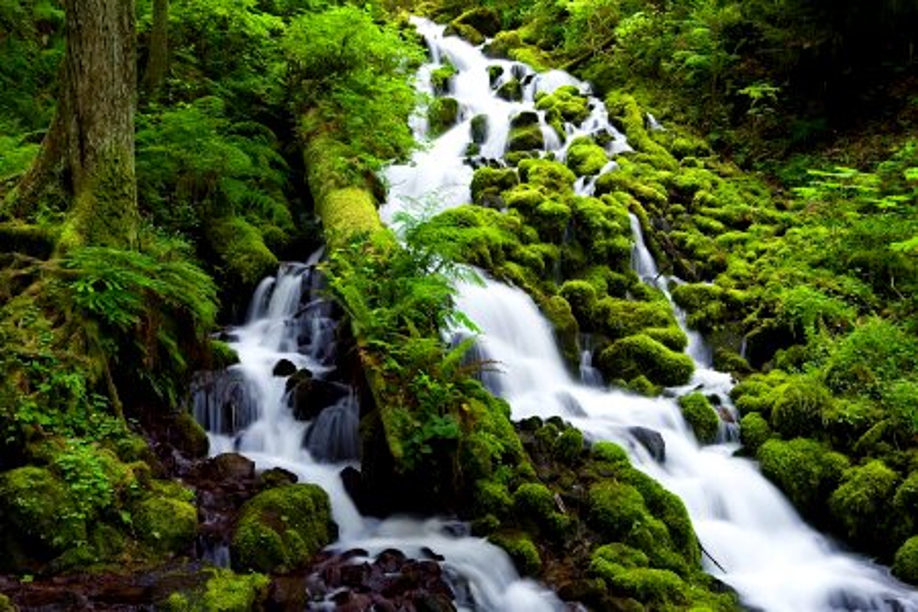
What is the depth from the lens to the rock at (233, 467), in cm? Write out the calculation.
Edge pixels: (211, 462), (254, 464)
Actual size across the line of sight ≈ 35.4 cm
Size in pixels = √((254 - 211)² + (464 - 462)²) = 43 px
Focal length ≈ 760 px
Depth = focal length · actual size / size in pixels = 760 · 35.4 / 43 = 625.7 cm
